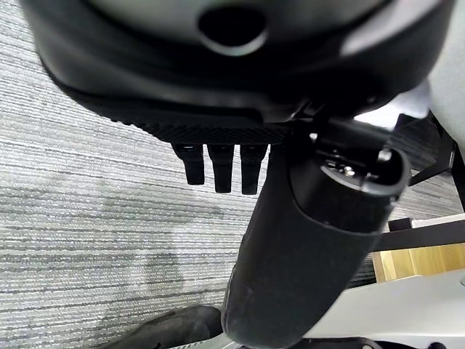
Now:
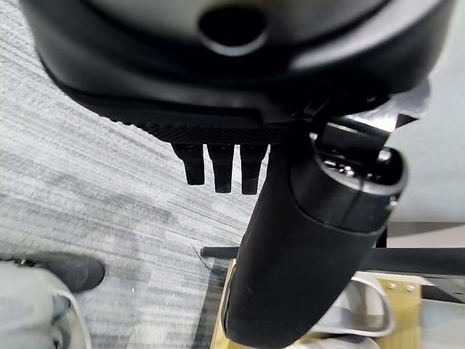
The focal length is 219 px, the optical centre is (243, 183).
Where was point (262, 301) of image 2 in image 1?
on the gripper
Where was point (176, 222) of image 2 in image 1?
hidden
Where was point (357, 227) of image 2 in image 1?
on the gripper
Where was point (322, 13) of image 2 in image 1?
on the gripper
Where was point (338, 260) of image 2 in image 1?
on the gripper
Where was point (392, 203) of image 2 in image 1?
on the gripper
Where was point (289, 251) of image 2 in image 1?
on the gripper
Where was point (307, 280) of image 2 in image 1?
on the gripper
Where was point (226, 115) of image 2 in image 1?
on the gripper
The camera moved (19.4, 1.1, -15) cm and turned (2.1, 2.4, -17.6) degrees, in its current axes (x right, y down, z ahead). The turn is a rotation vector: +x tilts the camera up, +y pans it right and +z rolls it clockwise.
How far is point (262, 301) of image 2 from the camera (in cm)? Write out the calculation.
Same point in image 1: it moves with the camera, so can't triangulate
Estimated depth ≈ 8.4 cm
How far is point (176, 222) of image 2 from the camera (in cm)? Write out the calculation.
Same point in image 1: hidden, so can't triangulate
Estimated depth ≈ 53.9 cm
